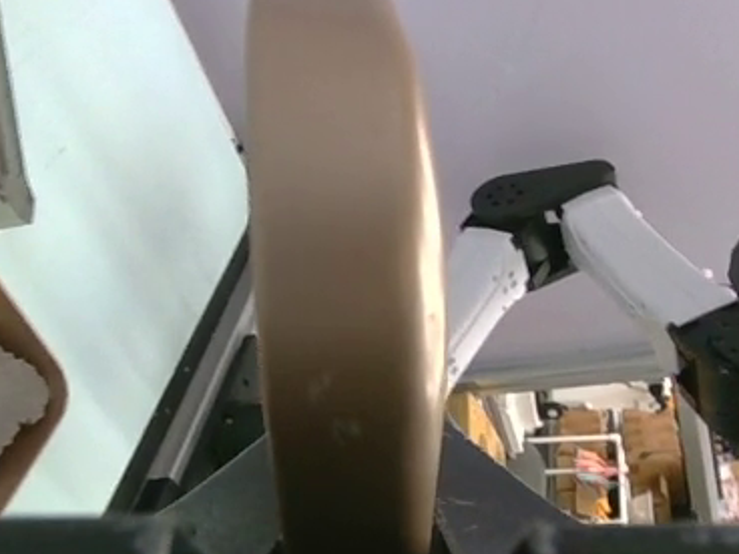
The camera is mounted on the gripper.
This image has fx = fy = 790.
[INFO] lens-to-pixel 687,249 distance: 81.5 cm.
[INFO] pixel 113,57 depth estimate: 56.4 cm.
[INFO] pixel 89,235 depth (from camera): 50.9 cm.
